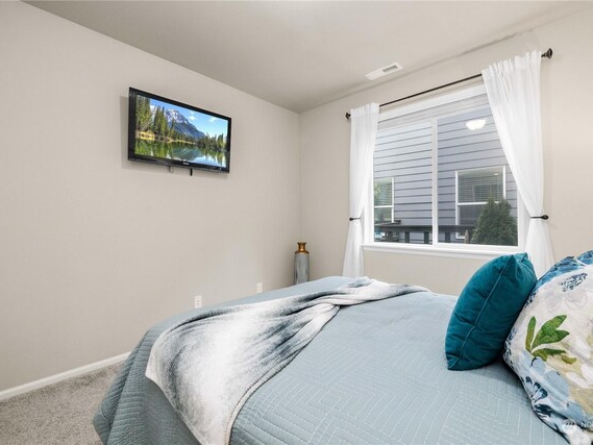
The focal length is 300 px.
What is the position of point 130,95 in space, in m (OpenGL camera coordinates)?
(-1.35, 1.04, -2.46)

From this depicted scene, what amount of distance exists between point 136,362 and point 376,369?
3.26ft

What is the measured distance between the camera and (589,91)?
2131mm

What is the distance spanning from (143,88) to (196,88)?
0.54 metres

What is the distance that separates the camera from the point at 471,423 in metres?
0.70

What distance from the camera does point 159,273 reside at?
276 cm

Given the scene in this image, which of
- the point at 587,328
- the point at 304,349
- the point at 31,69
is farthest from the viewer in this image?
the point at 31,69

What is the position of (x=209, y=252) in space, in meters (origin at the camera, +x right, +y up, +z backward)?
(-0.90, -0.32, -3.15)

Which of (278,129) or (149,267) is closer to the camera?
(149,267)

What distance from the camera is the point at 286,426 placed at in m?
0.76

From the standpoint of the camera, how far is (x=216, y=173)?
321cm

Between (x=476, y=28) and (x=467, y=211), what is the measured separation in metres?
1.55

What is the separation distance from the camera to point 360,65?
288 cm

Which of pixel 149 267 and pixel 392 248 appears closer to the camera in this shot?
pixel 149 267

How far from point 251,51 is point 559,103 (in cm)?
256

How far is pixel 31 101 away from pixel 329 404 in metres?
2.71

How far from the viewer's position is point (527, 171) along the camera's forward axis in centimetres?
232

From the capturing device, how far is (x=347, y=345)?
1166mm

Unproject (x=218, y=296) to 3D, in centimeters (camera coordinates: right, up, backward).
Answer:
(-83, -79, -321)

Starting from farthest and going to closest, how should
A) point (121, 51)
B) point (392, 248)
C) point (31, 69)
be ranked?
point (392, 248) → point (121, 51) → point (31, 69)

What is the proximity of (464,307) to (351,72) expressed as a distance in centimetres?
272

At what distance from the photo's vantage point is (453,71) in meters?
2.77

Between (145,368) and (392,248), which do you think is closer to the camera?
(145,368)
